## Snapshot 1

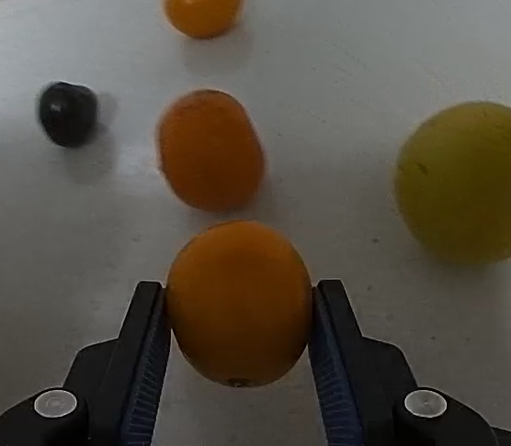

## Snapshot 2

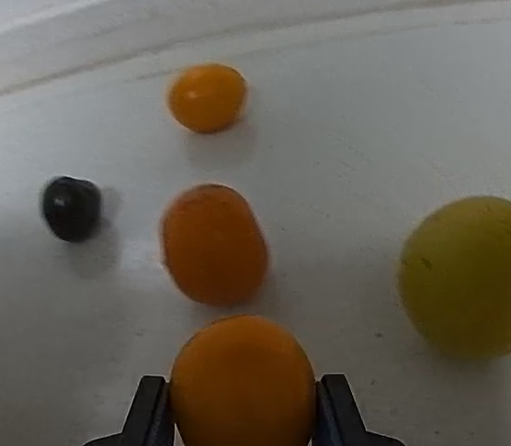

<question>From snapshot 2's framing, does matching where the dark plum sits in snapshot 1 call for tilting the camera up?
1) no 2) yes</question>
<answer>1)</answer>
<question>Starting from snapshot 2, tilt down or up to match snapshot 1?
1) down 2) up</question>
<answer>1)</answer>
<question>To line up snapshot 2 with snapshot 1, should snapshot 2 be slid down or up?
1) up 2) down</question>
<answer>1)</answer>
